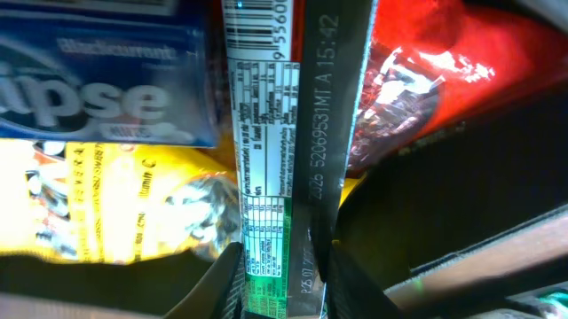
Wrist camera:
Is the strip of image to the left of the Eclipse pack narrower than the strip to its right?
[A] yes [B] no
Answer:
A
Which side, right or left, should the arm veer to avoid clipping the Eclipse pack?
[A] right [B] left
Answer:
A
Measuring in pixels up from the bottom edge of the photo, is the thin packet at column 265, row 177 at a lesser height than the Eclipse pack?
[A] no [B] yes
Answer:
B
